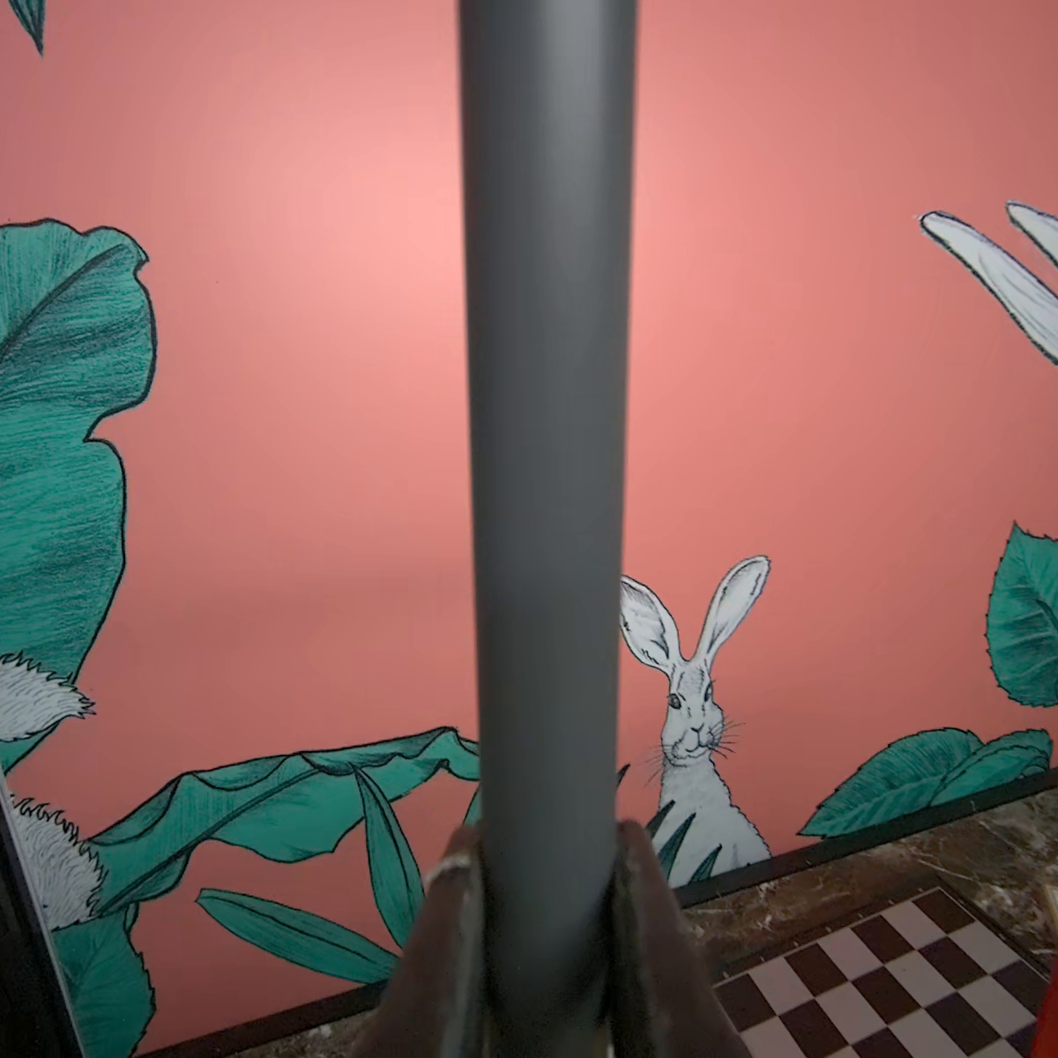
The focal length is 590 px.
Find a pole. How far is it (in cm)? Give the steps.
Location: (547, 458)
Edges: (473, 529), (622, 529)
Span in the image = 622 - 473 = 149 px
Actual span ≈ 1.7 cm
Distance = focal length × actual span / span in the image = 590 × 1.7 / 149 = 6.7 cm
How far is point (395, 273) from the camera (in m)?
0.41
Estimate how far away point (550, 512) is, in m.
0.06
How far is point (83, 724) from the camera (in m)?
0.41
